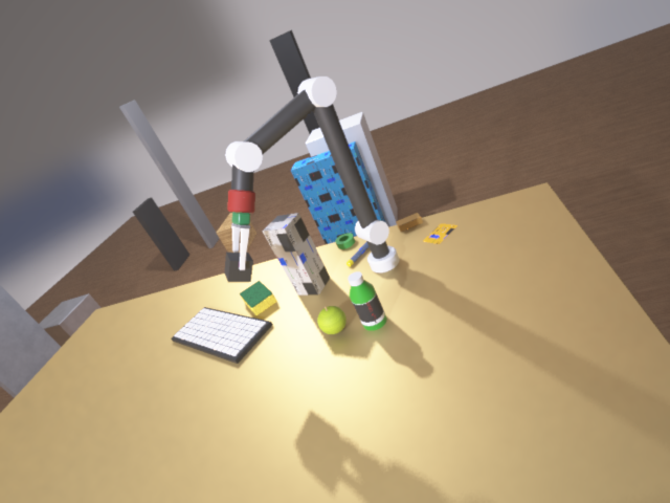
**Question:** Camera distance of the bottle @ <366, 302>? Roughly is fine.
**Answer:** 0.83 m

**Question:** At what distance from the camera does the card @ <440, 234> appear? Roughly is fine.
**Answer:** 1.08 m

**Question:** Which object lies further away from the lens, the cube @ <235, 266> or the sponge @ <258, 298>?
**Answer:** The sponge

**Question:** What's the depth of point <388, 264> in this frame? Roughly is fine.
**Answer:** 1.02 m

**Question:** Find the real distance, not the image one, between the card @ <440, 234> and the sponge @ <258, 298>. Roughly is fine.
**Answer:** 0.51 m

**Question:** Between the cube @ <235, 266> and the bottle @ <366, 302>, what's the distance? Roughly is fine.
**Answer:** 0.28 m

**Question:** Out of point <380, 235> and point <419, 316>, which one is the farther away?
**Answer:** Point <380, 235>

